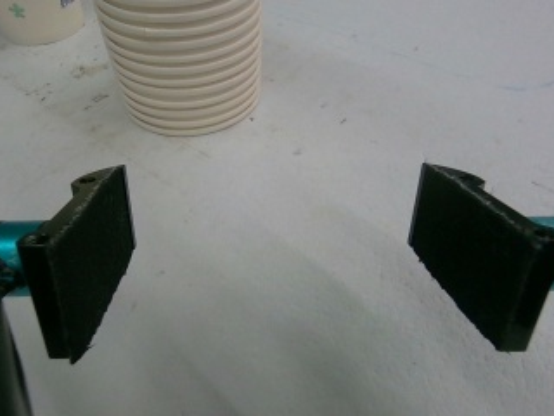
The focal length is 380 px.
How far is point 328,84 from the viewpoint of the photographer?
208mm

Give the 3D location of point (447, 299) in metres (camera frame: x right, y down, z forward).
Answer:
(0.054, 0.029, 0.125)

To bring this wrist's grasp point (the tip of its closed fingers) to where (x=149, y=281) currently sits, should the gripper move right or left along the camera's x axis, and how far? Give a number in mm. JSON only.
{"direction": "left", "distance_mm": 41}

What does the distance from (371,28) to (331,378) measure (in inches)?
8.79

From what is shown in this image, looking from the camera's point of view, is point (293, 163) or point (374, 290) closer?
point (374, 290)

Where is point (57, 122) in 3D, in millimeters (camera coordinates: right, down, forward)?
(-108, -42, 176)

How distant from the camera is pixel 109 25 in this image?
5.60 inches

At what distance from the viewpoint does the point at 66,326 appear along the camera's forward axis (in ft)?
0.22

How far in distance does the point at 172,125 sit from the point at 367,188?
9.0 centimetres

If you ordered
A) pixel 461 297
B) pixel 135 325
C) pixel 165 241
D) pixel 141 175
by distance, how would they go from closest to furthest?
pixel 461 297 → pixel 135 325 → pixel 165 241 → pixel 141 175

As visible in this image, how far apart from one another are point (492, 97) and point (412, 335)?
148 mm

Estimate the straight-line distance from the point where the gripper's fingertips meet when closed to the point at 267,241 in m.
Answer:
0.02

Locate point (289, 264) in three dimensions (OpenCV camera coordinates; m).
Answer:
(0.004, 0.019, 0.130)

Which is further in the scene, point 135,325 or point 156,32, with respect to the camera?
point 156,32

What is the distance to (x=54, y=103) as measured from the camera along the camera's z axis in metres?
0.19

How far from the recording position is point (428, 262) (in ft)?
0.34

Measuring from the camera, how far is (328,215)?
0.15m

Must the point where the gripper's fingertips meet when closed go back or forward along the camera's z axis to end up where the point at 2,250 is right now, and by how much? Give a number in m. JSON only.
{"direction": "back", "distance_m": 0.042}

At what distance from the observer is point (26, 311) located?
0.10 m

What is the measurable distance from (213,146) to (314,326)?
9.3cm

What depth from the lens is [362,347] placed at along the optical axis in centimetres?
11.3

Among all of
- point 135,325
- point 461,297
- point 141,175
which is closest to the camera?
point 461,297

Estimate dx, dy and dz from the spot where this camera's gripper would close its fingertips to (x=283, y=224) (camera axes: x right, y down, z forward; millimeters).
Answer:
(4, 0, 29)

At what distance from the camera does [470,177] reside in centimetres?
9.7

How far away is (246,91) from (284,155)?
0.04 m

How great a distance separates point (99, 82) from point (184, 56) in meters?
0.08

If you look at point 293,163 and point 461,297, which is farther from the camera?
point 293,163
